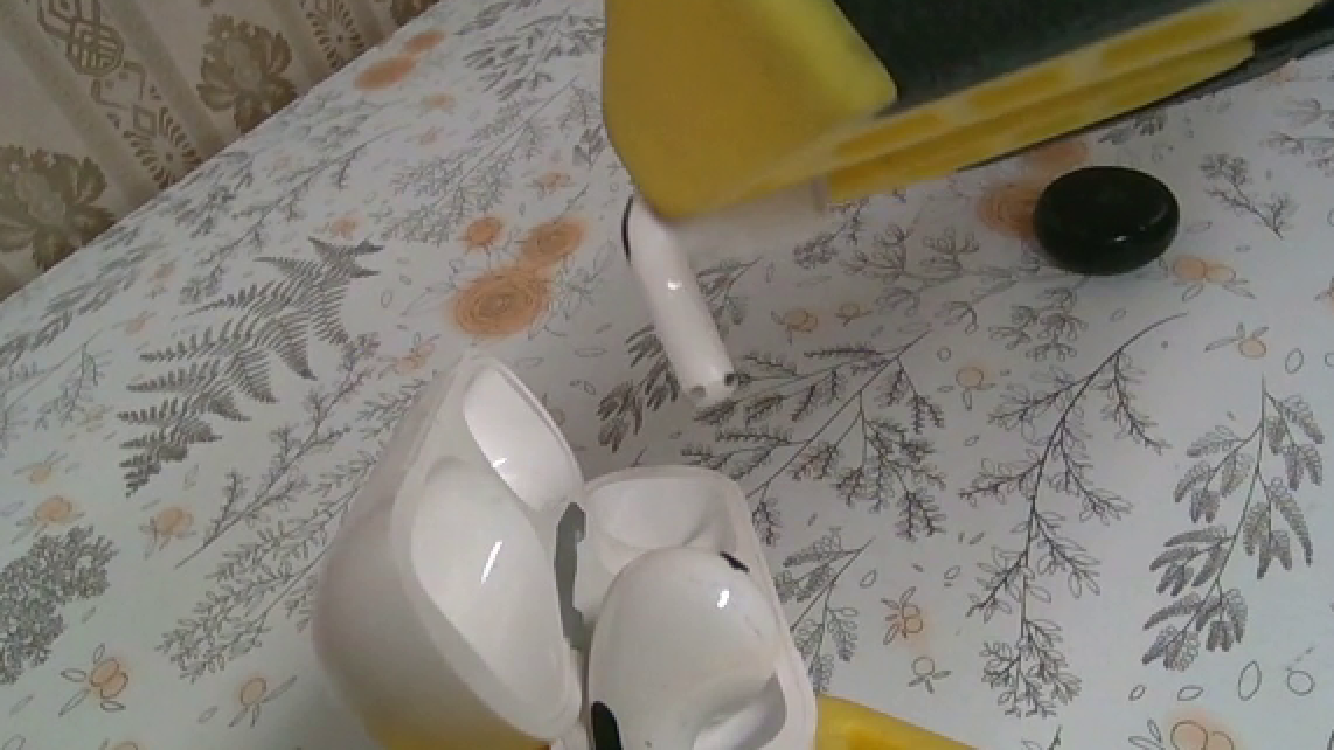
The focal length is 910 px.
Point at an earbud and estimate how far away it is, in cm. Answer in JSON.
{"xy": [688, 643], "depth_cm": 6.8}
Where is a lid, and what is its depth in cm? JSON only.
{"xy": [438, 629], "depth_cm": 6.0}
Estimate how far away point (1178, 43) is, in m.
0.07
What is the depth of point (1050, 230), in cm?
33.2
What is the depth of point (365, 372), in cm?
37.5
